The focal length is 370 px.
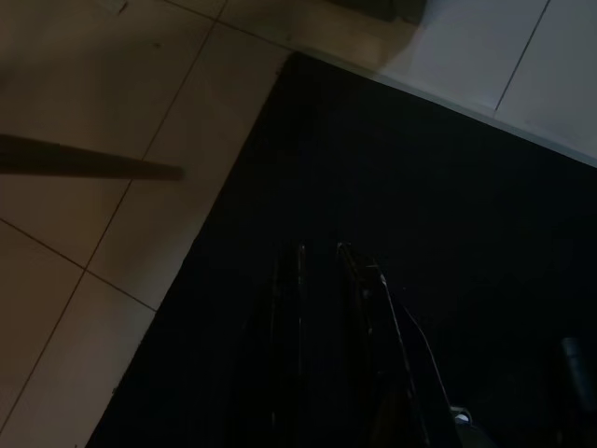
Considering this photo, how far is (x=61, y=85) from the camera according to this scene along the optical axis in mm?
876

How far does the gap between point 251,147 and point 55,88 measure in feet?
1.68

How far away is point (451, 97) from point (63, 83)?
874 millimetres

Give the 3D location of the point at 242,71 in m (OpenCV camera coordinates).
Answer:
(-0.122, -0.341, 0.823)

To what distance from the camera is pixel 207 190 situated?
2.607 feet

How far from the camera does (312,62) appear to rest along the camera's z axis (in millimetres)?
797

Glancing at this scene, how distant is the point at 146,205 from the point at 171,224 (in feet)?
0.24

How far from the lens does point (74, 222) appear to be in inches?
32.83

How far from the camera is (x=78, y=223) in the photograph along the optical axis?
2.730 feet

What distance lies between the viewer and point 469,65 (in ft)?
2.37

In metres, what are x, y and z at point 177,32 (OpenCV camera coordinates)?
(-0.279, -0.447, 0.855)

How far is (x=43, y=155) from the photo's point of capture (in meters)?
0.48

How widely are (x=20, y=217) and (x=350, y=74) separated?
2.676 ft

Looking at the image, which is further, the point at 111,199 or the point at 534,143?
the point at 111,199

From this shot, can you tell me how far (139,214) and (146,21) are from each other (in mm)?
458

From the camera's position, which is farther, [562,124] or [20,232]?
[20,232]

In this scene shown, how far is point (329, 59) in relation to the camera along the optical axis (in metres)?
0.79

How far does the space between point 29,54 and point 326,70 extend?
0.73 metres

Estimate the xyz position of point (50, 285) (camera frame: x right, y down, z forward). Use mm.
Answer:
(-553, 134, 824)

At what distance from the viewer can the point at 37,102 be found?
0.88 meters
